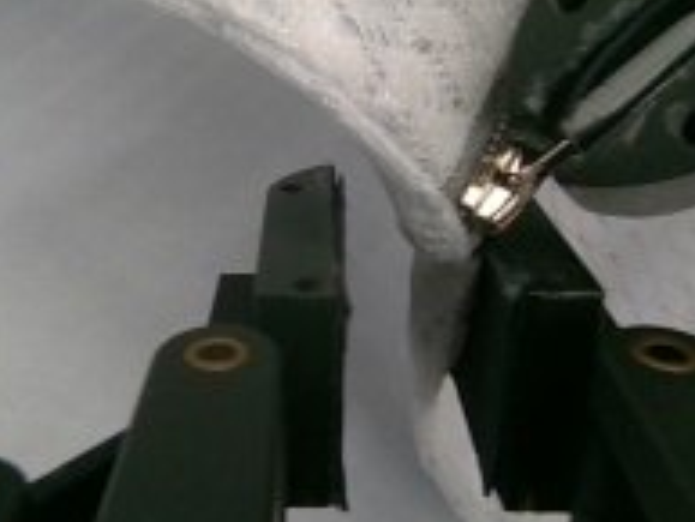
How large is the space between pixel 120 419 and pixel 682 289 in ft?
0.355

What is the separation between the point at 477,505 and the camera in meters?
0.126

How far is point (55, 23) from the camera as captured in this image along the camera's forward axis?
0.406 feet

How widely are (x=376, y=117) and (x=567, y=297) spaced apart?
0.90 inches

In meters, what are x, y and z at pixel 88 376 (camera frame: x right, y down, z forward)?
(-0.038, 0.017, 0.114)

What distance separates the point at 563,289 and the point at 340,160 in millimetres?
77

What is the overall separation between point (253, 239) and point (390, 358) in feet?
0.098

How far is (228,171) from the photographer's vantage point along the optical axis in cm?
12.9

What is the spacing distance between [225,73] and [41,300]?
0.159 ft

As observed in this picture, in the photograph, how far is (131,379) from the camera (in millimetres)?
116

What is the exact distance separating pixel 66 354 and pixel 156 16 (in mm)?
58

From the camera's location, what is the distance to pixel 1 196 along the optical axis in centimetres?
11.5

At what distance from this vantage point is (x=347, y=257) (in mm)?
132

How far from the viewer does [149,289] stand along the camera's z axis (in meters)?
0.120

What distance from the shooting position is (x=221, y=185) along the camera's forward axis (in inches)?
5.02

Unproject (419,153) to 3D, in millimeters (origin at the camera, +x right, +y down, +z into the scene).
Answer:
(6, -10, 71)

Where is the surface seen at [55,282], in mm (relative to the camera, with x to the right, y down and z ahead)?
(-44, 3, 115)

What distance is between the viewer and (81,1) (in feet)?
0.413
